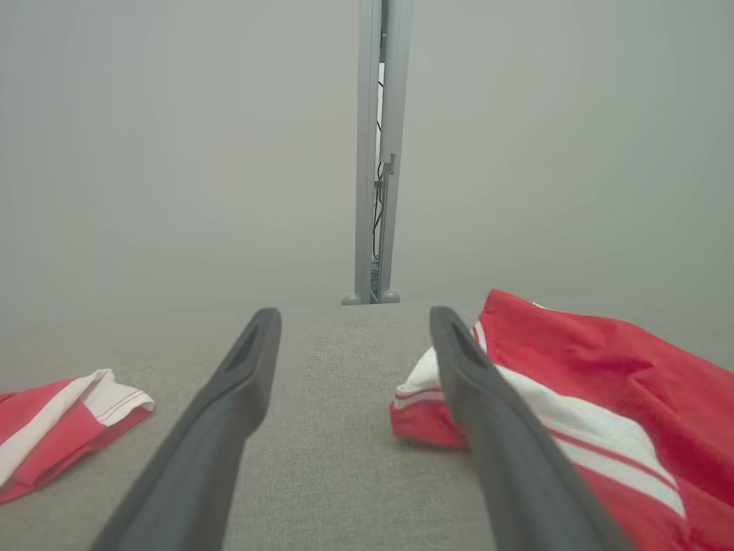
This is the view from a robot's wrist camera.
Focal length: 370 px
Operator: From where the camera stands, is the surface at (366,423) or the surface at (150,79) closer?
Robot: The surface at (366,423).
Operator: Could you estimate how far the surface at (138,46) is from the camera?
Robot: Approx. 532 millimeters.
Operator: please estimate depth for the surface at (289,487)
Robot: Approx. 213 millimeters.
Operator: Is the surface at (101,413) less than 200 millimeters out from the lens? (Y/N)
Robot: N.
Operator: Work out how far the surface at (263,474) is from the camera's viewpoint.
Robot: Approx. 221 millimeters.
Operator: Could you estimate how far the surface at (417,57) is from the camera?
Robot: Approx. 591 millimeters.
